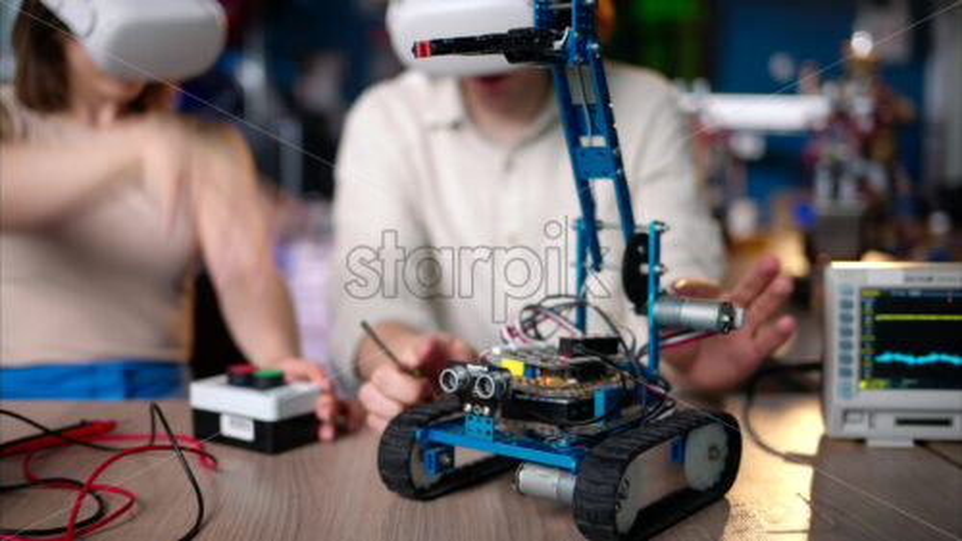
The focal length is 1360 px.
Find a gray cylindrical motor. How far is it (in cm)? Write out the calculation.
Position in the image: (697, 314)
Edges: (653, 310), (743, 318)
Size in pixels = √((743 - 653)² + (318 - 310)²) = 90 px
Physical size ≈ 7.1 cm
Depth = focal length · physical size / size in pixels = 1360 · 7.1 / 90 = 107.3 cm
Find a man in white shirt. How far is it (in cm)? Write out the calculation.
Position in the image: (510, 230)
Edges: (337, 222), (776, 260)
Size in pixels = √((776 - 337)² + (260 - 222)²) = 441 px
Physical size ≈ 51.9 cm
Depth = focal length · physical size / size in pixels = 1360 · 51.9 / 441 = 160.1 cm
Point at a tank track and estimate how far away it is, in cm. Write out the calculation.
Position in the image: (406, 447)
Edges: (381, 441), (514, 464)
Size in pixels = √((514 - 381)² + (464 - 441)²) = 135 px
Physical size ≈ 10.9 cm
Depth = focal length · physical size / size in pixels = 1360 · 10.9 / 135 = 109.8 cm
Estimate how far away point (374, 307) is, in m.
1.504
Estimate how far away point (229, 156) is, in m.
1.603
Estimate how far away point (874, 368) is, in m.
1.234
